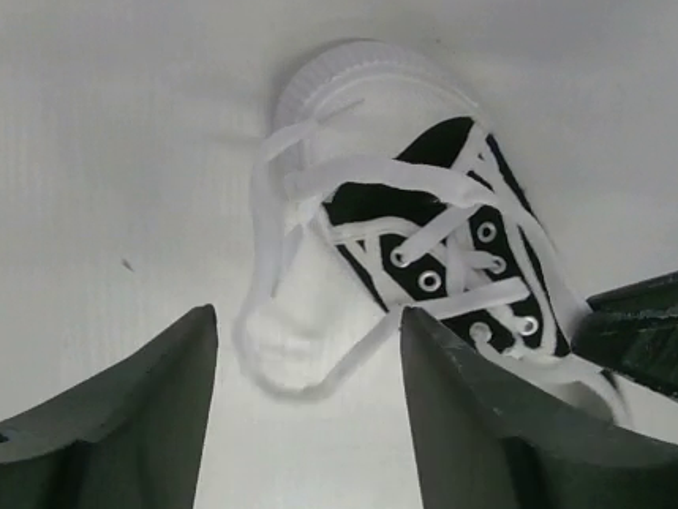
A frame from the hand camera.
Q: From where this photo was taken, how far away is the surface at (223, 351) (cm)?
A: 31.1 cm.
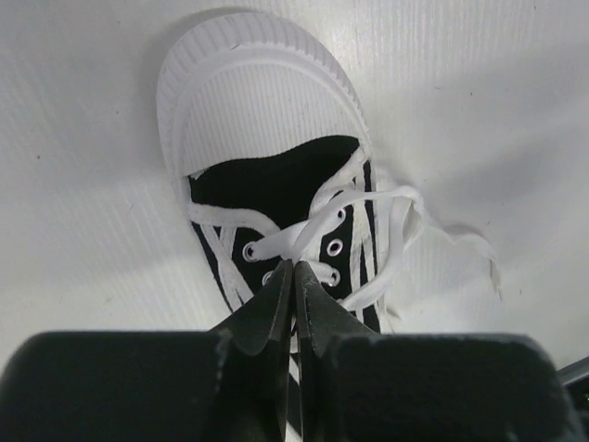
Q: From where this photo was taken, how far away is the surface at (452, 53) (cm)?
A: 18.8 cm.
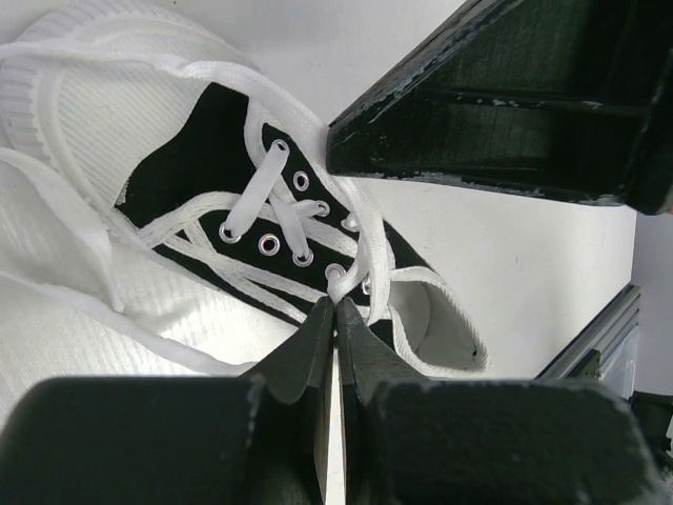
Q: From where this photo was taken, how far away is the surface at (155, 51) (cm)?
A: 14.1 cm.
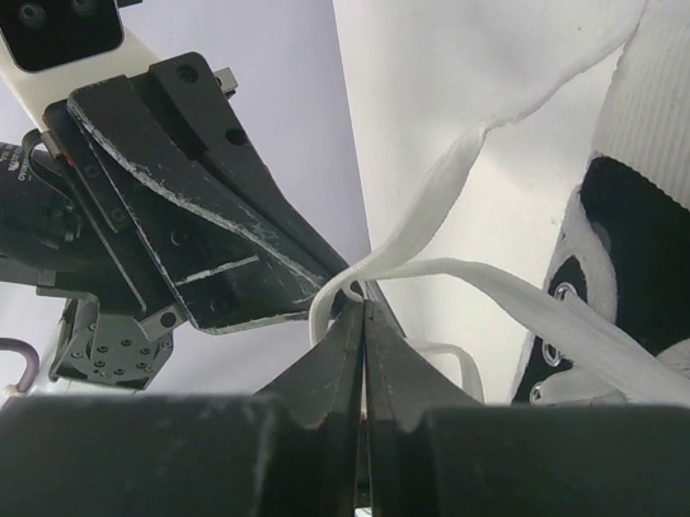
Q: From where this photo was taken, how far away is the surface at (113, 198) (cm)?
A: 18.8 cm.
